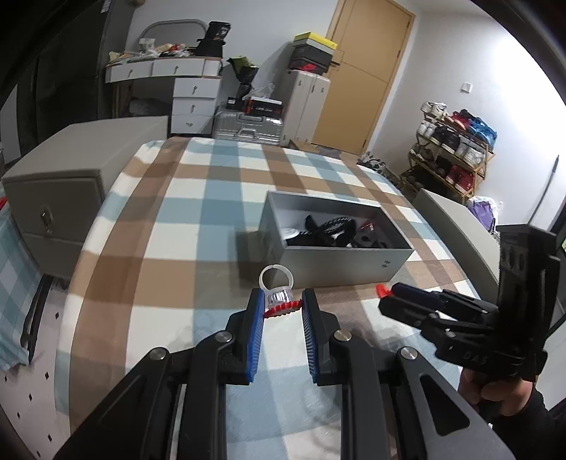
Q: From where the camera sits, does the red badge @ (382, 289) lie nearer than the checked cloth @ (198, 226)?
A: yep
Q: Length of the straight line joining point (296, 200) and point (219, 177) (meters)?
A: Approximately 0.180 m.
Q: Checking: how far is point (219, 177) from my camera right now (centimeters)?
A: I'd estimate 37.4 cm.
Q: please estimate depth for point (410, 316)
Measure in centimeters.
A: Close to 14.0 cm.
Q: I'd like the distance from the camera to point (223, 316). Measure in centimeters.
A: The camera is 19.3 cm from point (223, 316).
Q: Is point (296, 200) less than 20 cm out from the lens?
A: nope
